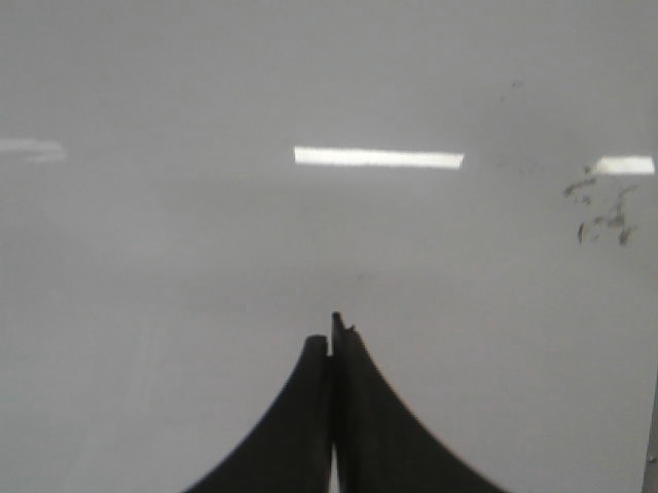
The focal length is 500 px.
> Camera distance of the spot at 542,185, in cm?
It's roughly 36.0 cm from the lens.
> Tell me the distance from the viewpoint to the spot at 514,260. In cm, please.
Roughly 36.7 cm.
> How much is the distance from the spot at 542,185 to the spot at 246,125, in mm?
Close to 214 mm.
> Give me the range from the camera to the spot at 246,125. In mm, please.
The spot at 246,125 sits about 362 mm away.
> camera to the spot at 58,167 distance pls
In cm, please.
The spot at 58,167 sits about 36.9 cm away.
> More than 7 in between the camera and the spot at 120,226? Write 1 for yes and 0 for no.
1
